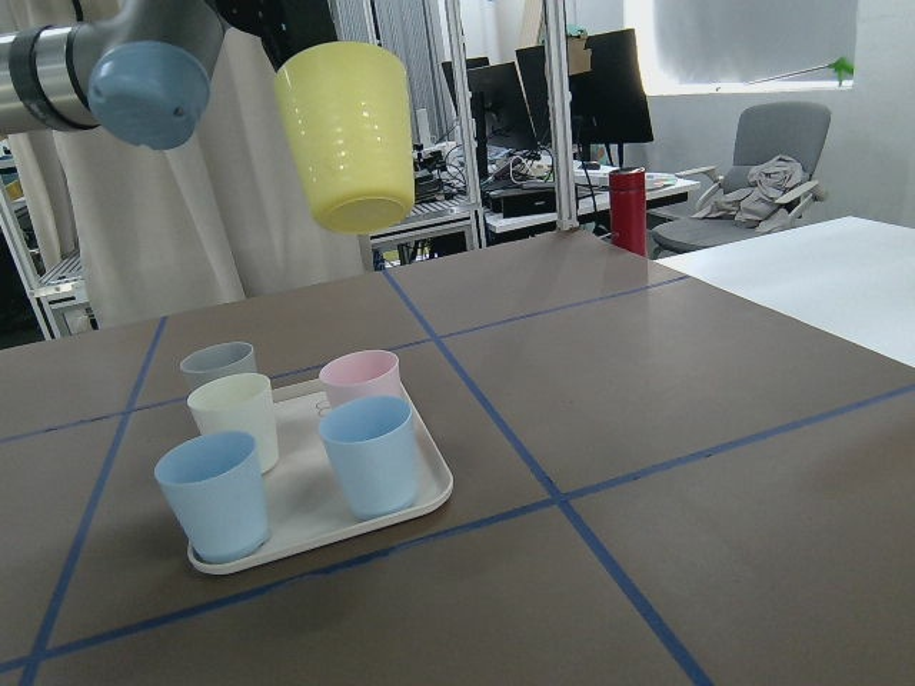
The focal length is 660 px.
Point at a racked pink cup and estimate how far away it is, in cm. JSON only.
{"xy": [366, 372], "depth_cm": 65.5}
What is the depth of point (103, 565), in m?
0.543
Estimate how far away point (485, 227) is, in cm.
196.5
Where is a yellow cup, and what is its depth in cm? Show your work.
Pixel: (340, 92)
Endpoints: (337, 41), (352, 232)
Apparent size = sqrt((352 - 337)^2 + (232 - 41)^2) = 192 px
Physical size: about 11.9 cm
Depth = focal length * physical size / apparent size = 660 * 11.9 / 192 = 40.9 cm
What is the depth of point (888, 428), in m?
0.567
